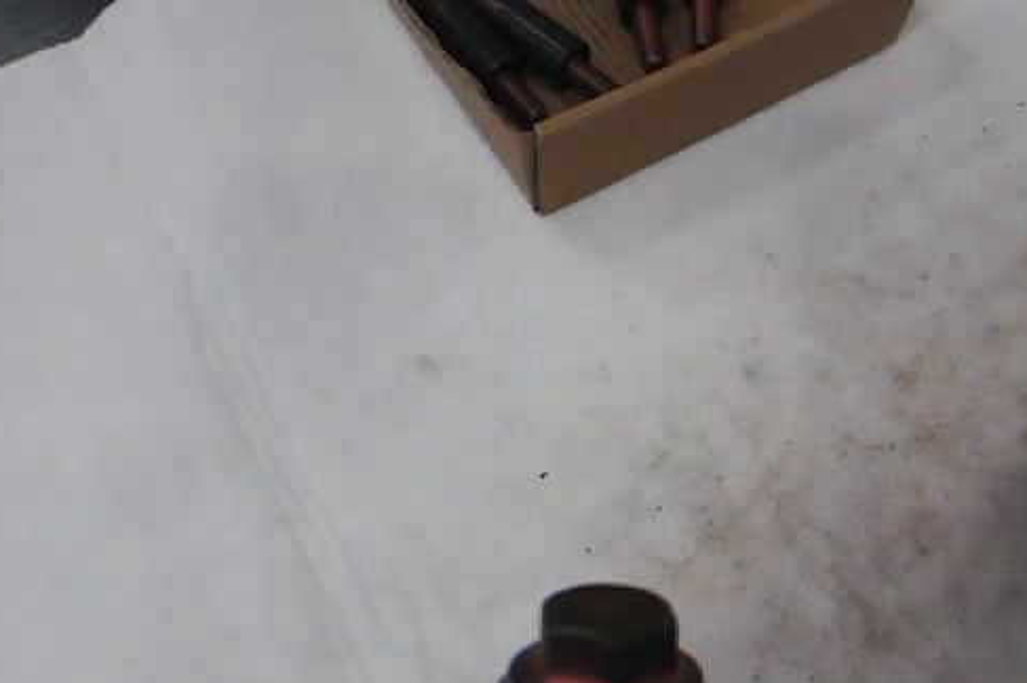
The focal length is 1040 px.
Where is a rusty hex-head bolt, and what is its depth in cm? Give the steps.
Location: (608, 633)
Opposite edges: (540, 639), (675, 639)
Span in the image = 675 - 540 = 135 px
Physical span ≈ 1.3 cm
Distance = focal length · physical span / span in the image = 1040 · 1.3 / 135 = 10.0 cm
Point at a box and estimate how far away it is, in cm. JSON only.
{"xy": [781, 43], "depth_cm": 34.0}
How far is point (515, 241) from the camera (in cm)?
34.7
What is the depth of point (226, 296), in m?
0.34
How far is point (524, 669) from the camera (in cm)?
11.0
